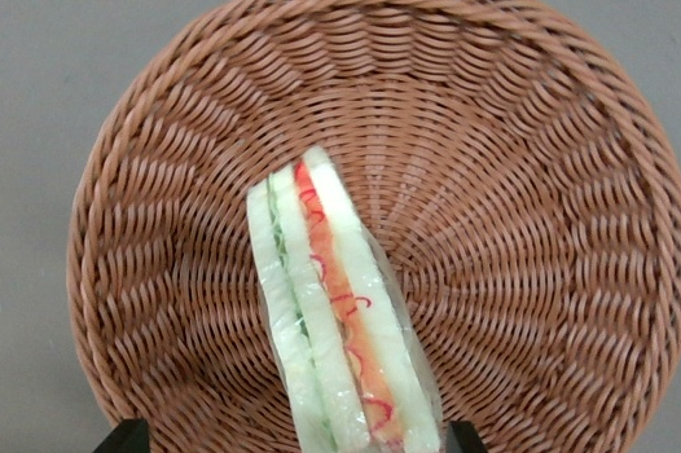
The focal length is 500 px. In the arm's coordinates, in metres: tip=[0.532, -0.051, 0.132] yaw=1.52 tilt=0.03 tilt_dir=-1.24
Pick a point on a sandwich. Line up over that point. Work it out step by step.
Sandwich: pixel (337, 326)
Where the gripper would land: (307, 398)
Offset right in the image: about 0.011 m
Offset up in the image: about 0.023 m
Image right, in the arm's axes = (cos(yaw), sin(yaw)) = (cos(1.52), sin(1.52)) = (0.051, 0.999)
Image up, in the arm's axes = (-sin(yaw), cos(yaw)) = (-0.999, 0.051)
Move = offset right * image right + offset up * image up = 0.011 * (0.051, 0.999) + 0.023 * (-0.999, 0.051) = (-0.022, 0.012) m
Target = tip + move = (0.532, -0.051) + (-0.022, 0.012) = (0.510, -0.039) m
Length of the move = sqrt((-0.022)^2 + 0.012^2) = 0.025 m
Lined up before the move (within 0.02 m)? 0.025 >= 0.02, so no
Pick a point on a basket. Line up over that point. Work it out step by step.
Basket: pixel (544, 209)
Where the gripper would land: (307, 398)
Offset right in the image: about 0.119 m
Offset up in the image: about 0.063 m
Image right, in the arm's axes = (cos(yaw), sin(yaw)) = (cos(1.52), sin(1.52)) = (0.051, 0.999)
Image up, in the arm's axes = (-sin(yaw), cos(yaw)) = (-0.999, 0.051)
Move = offset right * image right + offset up * image up = 0.119 * (0.051, 0.999) + 0.063 * (-0.999, 0.051) = (-0.057, 0.122) m
Target = tip + move = (0.532, -0.051) + (-0.057, 0.122) = (0.475, 0.071) m
Length of the move = sqrt((-0.057)^2 + 0.122^2) = 0.135 m
Lined up before the move (within 0.02 m)? 0.135 >= 0.02, so no
